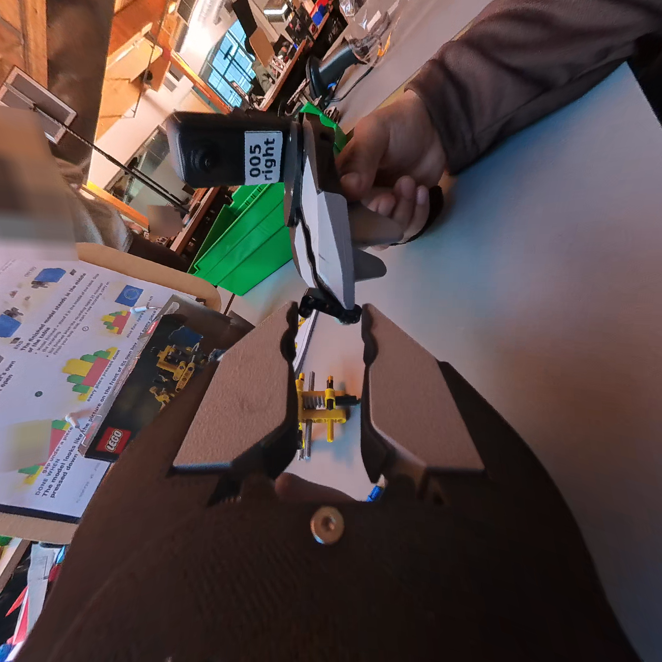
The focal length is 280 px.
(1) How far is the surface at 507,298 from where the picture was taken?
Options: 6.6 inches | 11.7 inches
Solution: 6.6 inches
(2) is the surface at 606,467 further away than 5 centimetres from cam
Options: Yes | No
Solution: Yes
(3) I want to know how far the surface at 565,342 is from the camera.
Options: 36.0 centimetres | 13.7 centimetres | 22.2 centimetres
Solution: 13.7 centimetres
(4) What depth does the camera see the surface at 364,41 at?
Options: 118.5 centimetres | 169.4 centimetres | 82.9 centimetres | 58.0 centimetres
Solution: 58.0 centimetres
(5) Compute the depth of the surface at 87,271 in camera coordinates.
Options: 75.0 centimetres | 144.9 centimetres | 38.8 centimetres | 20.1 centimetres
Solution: 38.8 centimetres
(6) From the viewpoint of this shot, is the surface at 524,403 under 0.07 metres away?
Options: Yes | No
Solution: No
